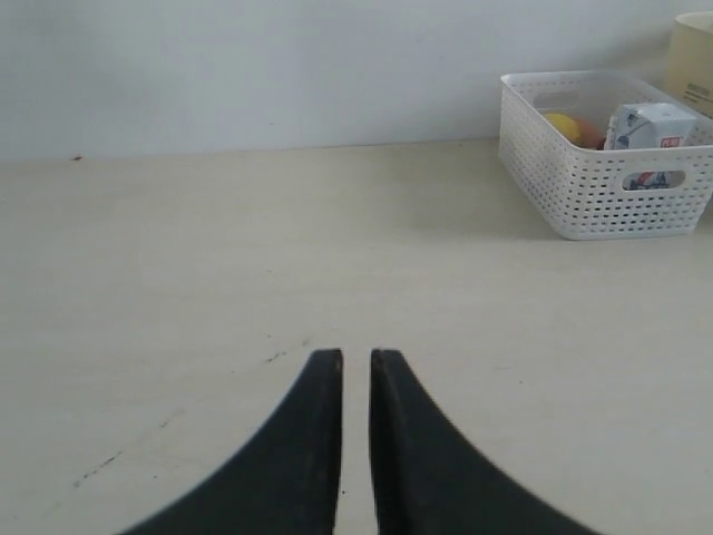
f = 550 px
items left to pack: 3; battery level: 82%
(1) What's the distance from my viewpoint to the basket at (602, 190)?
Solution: About 464 millimetres
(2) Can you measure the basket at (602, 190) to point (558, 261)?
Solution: About 69 millimetres
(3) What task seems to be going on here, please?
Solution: Possibly picking items from a basket
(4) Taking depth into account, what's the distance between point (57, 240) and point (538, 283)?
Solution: About 424 millimetres
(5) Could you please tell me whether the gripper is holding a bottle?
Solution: No, the gripper is not holding a bottle.
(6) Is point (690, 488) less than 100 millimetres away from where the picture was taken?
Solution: No
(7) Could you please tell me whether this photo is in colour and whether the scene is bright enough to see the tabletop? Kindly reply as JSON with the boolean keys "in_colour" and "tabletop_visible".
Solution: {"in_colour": true, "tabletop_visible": true}
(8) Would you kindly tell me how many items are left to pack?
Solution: There are 3 items left to pack.
